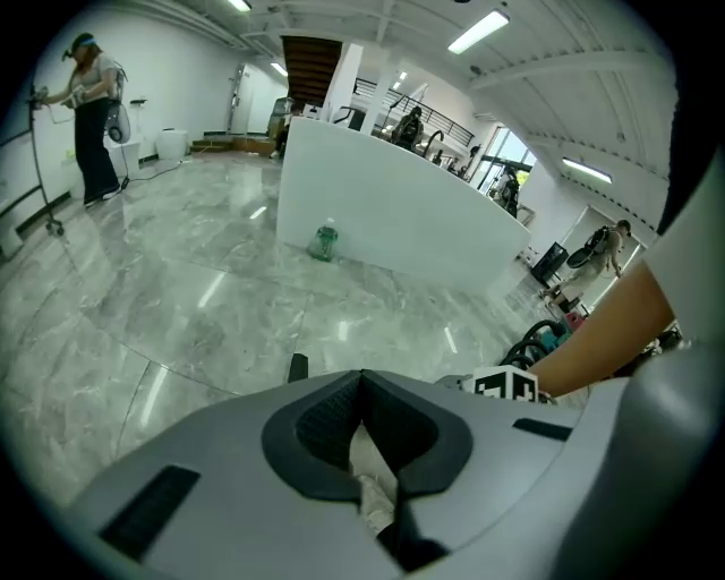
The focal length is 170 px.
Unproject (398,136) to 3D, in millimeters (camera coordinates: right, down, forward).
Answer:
(577, -2497, 2263)

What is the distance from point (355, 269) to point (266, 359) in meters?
0.576

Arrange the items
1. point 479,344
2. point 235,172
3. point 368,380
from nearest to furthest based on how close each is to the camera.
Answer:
point 368,380 → point 479,344 → point 235,172

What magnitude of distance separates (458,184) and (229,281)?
1035 mm

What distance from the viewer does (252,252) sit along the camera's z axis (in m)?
0.705

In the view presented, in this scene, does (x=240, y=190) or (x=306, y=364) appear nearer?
(x=306, y=364)

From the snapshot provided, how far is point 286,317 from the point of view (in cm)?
54.1

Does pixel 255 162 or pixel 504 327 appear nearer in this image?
pixel 504 327

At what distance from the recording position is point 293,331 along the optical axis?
1.694ft

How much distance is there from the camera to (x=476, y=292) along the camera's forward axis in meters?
1.102

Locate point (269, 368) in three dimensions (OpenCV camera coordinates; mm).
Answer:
(-258, 224, 408)

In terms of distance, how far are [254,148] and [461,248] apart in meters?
4.286

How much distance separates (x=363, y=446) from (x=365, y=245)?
2.625 feet

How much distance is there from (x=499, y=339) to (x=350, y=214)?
1089 millimetres

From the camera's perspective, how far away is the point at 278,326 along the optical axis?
0.508m

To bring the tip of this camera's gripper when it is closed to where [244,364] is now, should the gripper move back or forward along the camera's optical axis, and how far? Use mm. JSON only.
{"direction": "forward", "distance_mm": 279}

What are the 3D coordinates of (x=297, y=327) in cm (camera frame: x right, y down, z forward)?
(-21.4, 13.3, 52.8)

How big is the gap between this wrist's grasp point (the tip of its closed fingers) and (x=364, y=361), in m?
0.450

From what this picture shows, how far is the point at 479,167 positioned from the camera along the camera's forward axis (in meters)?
3.320

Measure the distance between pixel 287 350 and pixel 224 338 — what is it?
19.4cm

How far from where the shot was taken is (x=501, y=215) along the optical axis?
73.1 cm

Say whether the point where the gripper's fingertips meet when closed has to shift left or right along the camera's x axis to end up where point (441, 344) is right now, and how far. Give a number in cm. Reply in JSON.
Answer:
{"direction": "right", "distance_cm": 32.5}

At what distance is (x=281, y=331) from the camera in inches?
19.71

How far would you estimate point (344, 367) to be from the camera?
48.6cm

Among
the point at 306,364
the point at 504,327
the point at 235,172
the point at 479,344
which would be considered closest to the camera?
the point at 306,364

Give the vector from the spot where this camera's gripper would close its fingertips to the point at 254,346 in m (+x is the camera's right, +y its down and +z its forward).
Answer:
(-0.325, 0.119, 0.326)

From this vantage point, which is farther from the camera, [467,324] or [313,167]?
[467,324]
